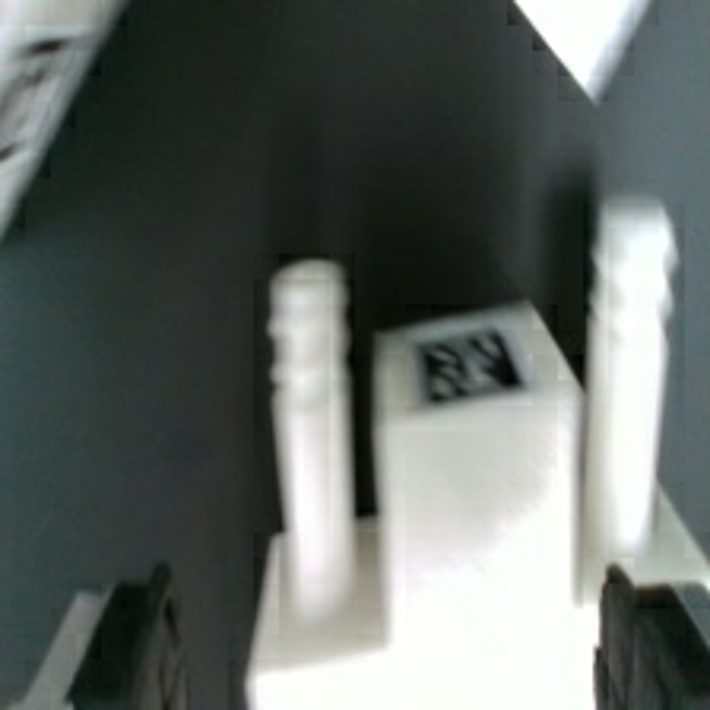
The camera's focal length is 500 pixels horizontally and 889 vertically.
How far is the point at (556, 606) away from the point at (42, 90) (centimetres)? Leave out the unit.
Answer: 13.1
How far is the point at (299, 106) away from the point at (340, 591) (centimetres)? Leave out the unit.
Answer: 6.6
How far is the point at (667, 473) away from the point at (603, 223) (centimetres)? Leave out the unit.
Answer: 4.7
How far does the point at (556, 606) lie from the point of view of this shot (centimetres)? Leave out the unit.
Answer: 11.0
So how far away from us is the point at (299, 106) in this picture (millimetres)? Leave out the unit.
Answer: 116
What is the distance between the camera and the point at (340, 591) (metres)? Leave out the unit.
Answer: 0.121
